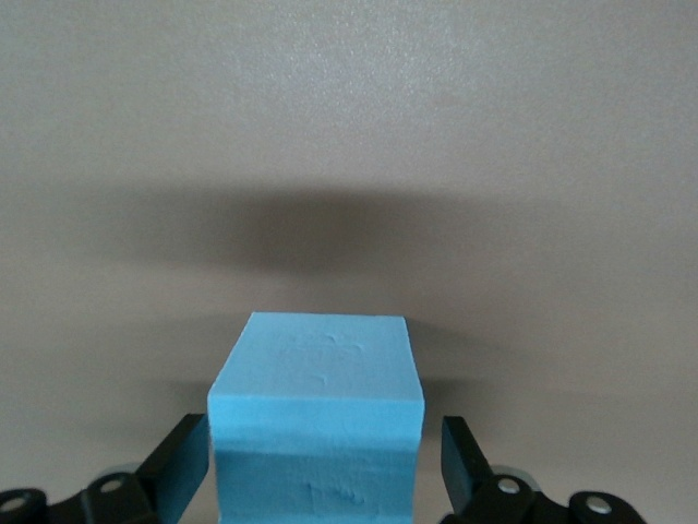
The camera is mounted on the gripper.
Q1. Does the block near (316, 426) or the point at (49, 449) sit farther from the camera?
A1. point at (49, 449)

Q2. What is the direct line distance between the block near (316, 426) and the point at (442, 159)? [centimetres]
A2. 9.5

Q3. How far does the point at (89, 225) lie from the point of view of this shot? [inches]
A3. 6.0

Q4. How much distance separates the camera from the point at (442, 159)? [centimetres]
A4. 14.6

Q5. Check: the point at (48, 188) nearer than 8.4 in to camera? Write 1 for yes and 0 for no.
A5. 1

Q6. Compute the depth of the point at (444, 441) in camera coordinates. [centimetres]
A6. 14.4

